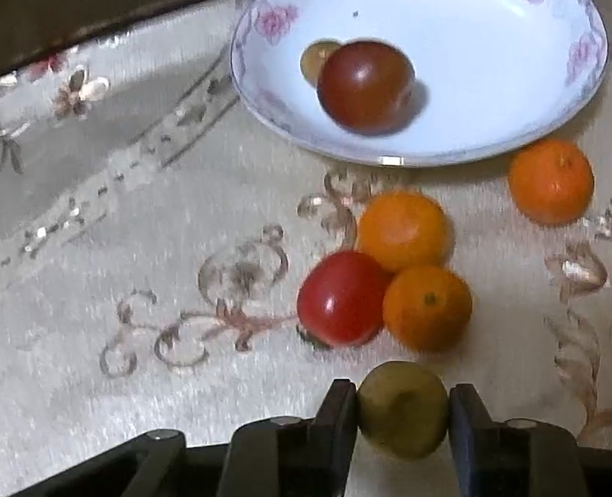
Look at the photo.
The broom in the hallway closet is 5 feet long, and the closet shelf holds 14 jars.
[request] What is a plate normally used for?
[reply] It is used for holding or serving food.
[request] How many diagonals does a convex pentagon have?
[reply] Five diagonals
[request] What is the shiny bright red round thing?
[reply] A tomato
[request] depth of the white floral-rimmed plate at (x=474, y=42)
[reply] Approximately 0.27 metres
[request] Camera-to-surface at (x=448, y=30) range?
[reply] Approximately 0.28 metres
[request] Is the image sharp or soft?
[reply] Soft
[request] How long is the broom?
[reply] 5 feet
